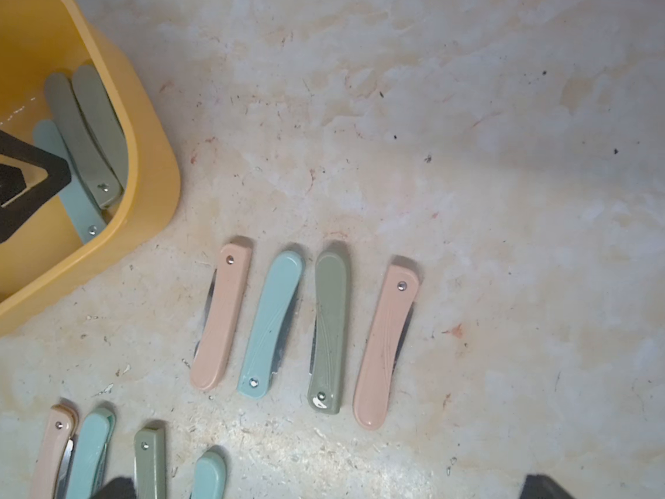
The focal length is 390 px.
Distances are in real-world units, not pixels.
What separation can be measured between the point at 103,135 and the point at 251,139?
0.104 metres

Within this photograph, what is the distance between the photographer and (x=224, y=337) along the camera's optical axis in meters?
0.262

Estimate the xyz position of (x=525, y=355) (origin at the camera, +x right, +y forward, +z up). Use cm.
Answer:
(11.4, 23.0, -5.8)

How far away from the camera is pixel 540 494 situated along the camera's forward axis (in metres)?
0.083

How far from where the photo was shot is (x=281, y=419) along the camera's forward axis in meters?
0.262

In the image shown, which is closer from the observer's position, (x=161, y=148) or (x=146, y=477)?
(x=161, y=148)

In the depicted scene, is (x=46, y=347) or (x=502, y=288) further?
(x=46, y=347)

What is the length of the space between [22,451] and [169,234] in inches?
8.07

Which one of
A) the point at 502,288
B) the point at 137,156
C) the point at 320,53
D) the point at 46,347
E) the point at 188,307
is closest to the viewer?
the point at 137,156

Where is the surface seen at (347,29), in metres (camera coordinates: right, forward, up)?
(0.009, 0.249, 0.128)

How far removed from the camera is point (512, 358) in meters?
0.232

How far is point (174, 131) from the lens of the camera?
0.273 meters

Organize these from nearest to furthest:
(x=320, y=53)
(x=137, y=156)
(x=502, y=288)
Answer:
(x=137, y=156)
(x=502, y=288)
(x=320, y=53)

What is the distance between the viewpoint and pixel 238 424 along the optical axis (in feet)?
0.882

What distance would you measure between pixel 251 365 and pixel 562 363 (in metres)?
0.189

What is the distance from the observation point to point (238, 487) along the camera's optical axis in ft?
0.880

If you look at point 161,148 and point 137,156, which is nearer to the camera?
point 137,156

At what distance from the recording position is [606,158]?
221mm

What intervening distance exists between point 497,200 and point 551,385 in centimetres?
10.5

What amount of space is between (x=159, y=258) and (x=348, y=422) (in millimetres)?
167

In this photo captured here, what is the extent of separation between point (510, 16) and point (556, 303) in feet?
0.515

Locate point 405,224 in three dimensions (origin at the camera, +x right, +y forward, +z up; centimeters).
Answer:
(4.5, 24.3, 1.4)

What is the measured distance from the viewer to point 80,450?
283 millimetres
